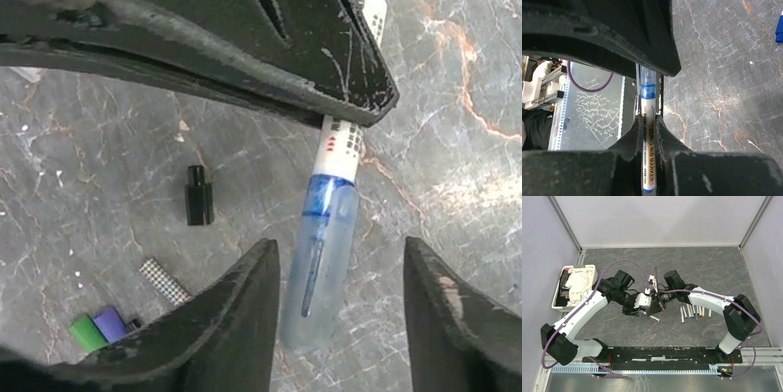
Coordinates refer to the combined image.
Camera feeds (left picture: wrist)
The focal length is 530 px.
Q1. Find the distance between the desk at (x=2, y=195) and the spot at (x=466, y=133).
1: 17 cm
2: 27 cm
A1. 2

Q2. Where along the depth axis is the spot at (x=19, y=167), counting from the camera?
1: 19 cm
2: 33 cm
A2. 2

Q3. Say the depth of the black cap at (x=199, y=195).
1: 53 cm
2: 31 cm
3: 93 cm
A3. 2

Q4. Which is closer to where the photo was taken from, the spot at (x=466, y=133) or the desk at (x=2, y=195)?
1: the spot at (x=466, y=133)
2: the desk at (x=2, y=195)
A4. 1

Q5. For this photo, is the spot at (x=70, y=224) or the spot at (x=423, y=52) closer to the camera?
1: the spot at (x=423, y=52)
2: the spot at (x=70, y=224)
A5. 1

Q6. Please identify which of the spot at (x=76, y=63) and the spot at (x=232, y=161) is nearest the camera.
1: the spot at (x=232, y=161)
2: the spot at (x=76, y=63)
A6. 2

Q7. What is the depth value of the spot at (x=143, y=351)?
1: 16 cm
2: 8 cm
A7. 2

